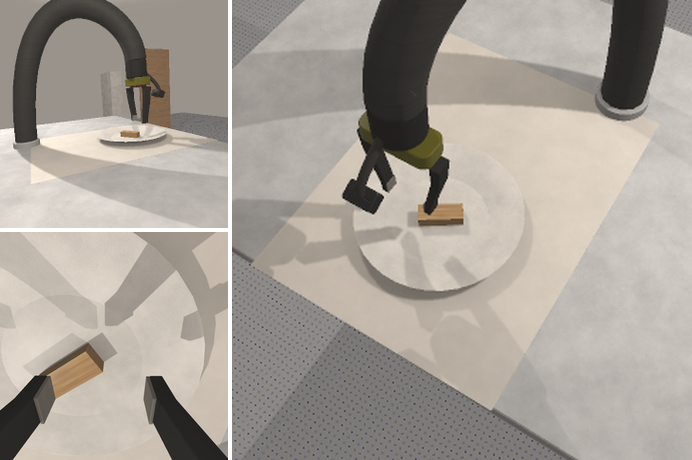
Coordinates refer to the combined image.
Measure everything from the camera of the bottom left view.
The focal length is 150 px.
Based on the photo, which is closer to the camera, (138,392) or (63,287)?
(63,287)

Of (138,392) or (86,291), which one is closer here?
(86,291)

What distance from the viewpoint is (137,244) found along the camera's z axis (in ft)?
0.35

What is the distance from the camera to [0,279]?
12.4cm

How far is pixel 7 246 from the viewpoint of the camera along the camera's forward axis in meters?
0.11

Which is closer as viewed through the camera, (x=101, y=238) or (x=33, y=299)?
(x=101, y=238)

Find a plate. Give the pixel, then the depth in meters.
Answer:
[103, 312], 0.143 meters

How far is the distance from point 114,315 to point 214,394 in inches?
6.26

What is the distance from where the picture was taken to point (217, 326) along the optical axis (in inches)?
6.01

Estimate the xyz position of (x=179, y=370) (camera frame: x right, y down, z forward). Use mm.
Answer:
(66, 25, 156)

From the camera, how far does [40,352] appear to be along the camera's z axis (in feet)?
0.53

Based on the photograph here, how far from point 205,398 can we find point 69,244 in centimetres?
21.7

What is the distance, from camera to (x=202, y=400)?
19.3 cm

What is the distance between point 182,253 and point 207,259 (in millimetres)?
22

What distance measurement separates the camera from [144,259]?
4.39 inches

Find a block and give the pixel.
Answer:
(74,370)

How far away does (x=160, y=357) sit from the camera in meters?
0.16

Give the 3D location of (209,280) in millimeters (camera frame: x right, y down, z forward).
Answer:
(84, -57, 135)

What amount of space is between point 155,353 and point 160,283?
0.07m
